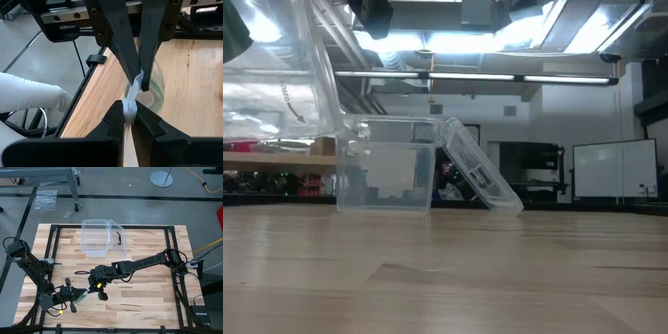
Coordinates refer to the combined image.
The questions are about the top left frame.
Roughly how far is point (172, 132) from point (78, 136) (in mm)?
278

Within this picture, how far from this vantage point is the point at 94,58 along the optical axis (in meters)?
0.41

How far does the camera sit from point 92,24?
5.11 inches

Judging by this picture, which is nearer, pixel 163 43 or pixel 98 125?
pixel 98 125

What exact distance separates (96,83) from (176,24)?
26.8 cm

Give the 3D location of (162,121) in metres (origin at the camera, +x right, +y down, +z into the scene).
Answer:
(0.024, 0.018, 0.072)

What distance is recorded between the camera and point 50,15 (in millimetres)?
138

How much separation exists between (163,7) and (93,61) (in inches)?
12.53

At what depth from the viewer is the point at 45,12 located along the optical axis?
0.460ft

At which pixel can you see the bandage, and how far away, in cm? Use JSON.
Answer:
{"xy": [130, 109], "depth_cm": 8.8}

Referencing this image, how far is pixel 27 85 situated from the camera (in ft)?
2.28

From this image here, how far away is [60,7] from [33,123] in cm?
109.7

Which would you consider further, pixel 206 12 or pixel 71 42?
pixel 71 42

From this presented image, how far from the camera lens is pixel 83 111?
338mm

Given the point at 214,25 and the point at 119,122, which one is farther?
the point at 214,25

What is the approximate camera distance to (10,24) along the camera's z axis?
255.1 cm

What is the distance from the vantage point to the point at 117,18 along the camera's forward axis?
105mm

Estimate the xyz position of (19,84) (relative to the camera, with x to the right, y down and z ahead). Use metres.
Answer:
(-0.418, 0.003, 0.678)
